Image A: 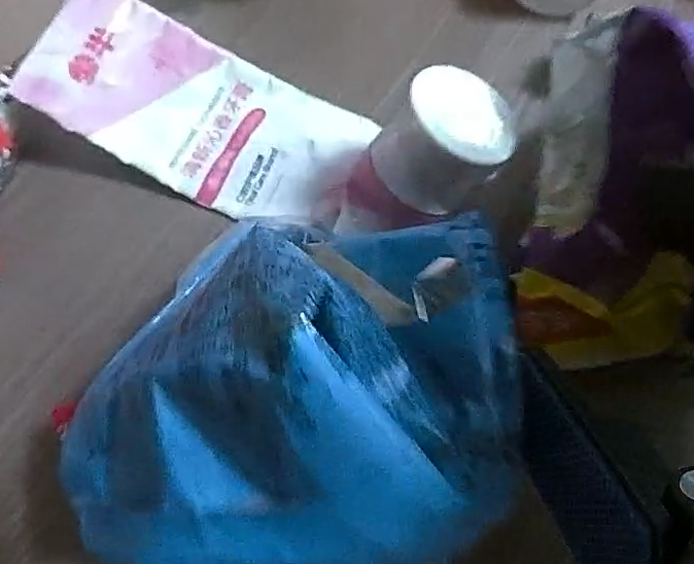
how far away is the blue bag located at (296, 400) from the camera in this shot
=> The z-distance from the camera to the blue bag located at (296, 400) is 0.077 m.
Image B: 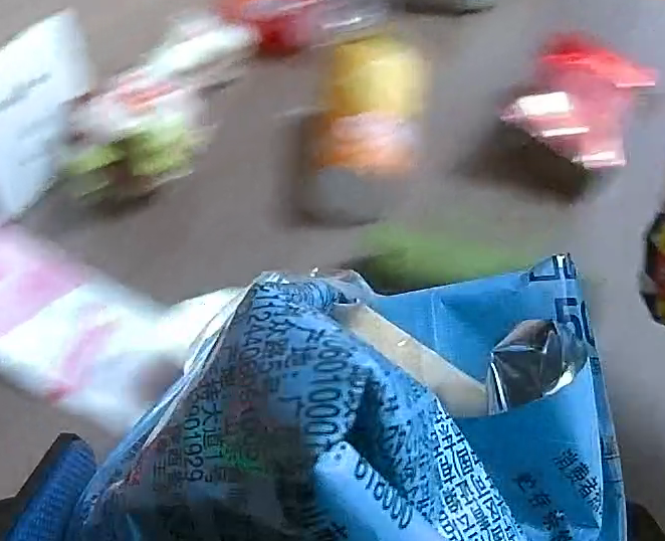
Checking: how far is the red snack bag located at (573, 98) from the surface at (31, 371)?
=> The estimated distance from the surface at (31, 371) to the red snack bag located at (573, 98) is 0.281 m.
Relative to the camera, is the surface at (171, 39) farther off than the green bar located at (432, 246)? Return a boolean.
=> True
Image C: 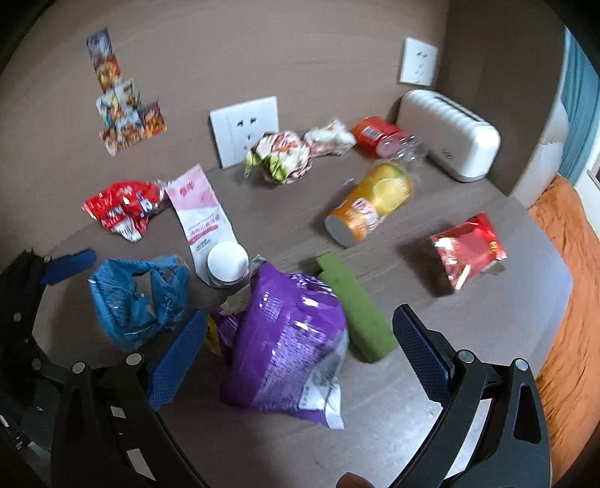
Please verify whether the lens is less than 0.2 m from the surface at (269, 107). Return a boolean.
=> False
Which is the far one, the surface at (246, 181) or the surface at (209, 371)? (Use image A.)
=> Between the surface at (246, 181) and the surface at (209, 371), the one lying at greater depth is the surface at (246, 181).
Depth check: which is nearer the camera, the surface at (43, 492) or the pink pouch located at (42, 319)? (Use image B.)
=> Comparing the surface at (43, 492) and the pink pouch located at (42, 319), the smaller distance from the camera belongs to the surface at (43, 492).
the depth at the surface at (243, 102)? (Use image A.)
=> The surface at (243, 102) is at a depth of 0.197 m.
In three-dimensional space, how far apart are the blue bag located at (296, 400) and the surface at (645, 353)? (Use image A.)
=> Between the blue bag located at (296, 400) and the surface at (645, 353), the distance is 0.102 m.
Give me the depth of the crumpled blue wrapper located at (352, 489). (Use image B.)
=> The scene depth at the crumpled blue wrapper located at (352, 489) is 0.055 m.
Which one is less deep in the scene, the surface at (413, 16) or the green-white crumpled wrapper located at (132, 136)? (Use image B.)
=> When the surface at (413, 16) and the green-white crumpled wrapper located at (132, 136) are compared by distance to the camera, the closer is the green-white crumpled wrapper located at (132, 136).
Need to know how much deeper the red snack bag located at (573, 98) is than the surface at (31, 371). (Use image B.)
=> The depth of the red snack bag located at (573, 98) exceeds that of the surface at (31, 371) by 0.045 m.
